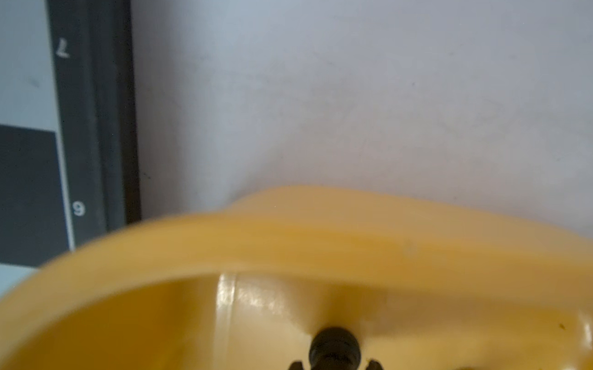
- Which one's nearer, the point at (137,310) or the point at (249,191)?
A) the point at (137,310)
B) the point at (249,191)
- A
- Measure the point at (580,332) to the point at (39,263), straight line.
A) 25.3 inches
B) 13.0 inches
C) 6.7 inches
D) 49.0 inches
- C
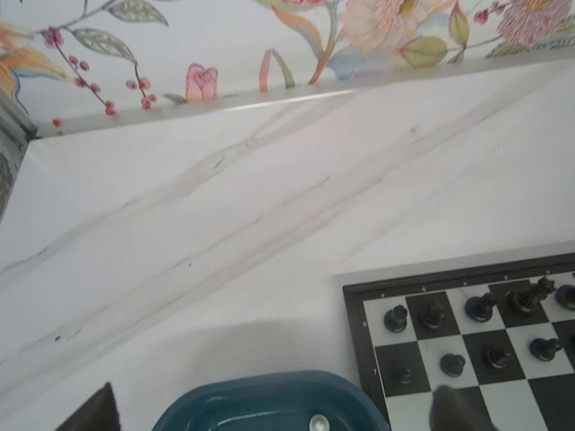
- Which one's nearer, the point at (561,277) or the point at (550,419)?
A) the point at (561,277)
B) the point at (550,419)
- B
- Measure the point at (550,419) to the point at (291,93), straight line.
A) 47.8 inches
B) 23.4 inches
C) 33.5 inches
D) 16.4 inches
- D
